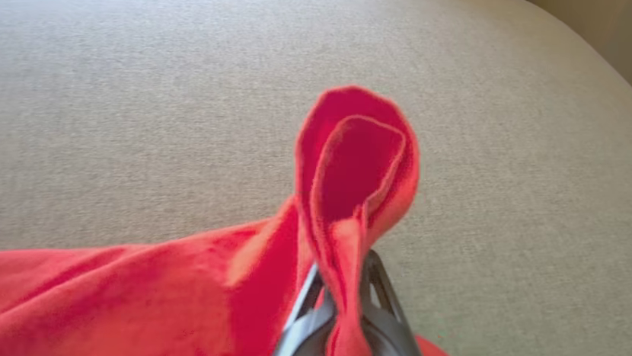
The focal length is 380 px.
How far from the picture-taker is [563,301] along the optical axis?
17.6 cm

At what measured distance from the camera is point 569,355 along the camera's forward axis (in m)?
0.159

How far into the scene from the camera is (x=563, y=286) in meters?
0.182

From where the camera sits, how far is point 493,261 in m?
0.188
